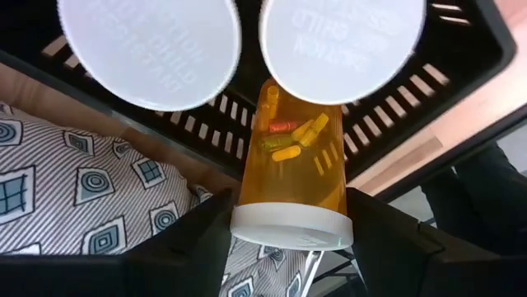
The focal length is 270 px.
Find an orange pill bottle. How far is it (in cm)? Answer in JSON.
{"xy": [294, 161], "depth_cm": 8.9}
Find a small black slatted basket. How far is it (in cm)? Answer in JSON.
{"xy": [428, 74], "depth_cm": 11.1}
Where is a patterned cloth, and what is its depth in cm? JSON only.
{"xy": [74, 198], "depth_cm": 11.1}
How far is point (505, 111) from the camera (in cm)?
17.4
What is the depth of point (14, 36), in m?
0.083
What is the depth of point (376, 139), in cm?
12.5
